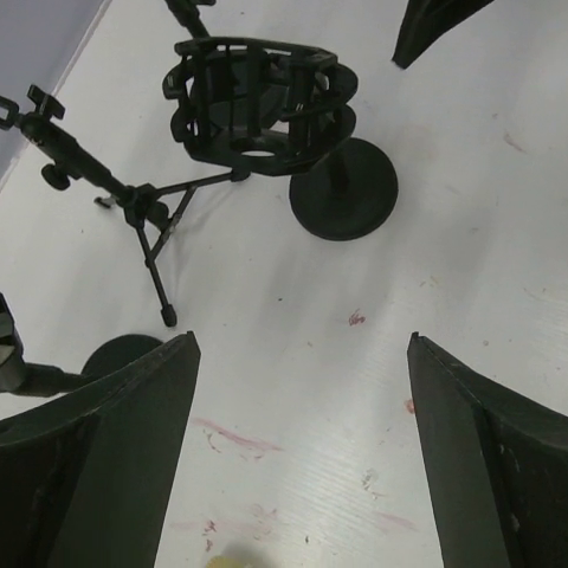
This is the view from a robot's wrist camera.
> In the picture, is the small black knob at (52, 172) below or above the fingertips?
Above
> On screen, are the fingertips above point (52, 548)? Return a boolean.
True
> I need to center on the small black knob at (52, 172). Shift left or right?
left
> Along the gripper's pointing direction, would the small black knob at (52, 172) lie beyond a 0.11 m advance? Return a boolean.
True
